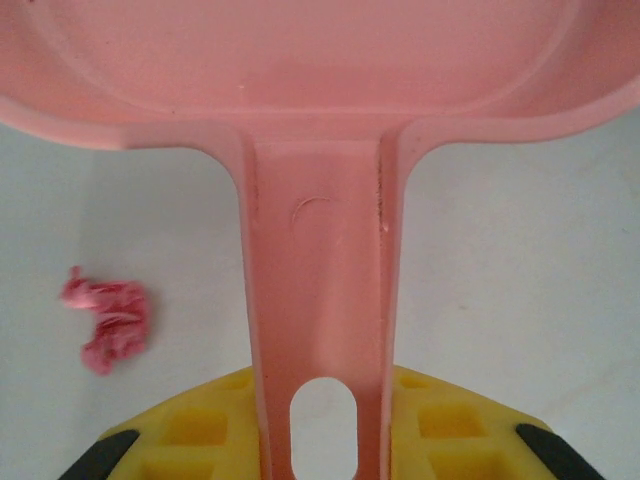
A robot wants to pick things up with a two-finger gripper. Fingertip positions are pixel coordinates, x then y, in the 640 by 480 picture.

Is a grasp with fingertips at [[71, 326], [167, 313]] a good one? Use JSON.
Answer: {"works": true}

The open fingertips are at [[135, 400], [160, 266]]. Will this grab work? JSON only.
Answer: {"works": false, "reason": "slips"}

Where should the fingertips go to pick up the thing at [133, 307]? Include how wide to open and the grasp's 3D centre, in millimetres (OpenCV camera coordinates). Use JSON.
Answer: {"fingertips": [[62, 307], [160, 317]], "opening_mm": 59, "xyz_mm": [-125, 44, 234]}

